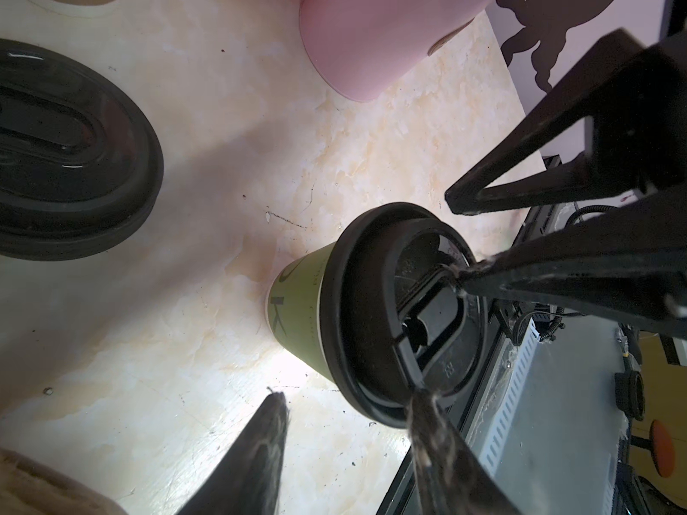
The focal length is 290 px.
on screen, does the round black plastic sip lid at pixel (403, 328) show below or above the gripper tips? Above
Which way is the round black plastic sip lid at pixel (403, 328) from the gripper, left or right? Right
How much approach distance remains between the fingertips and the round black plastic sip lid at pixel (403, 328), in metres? 0.02 meters
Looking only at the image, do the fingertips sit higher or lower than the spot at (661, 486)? Higher
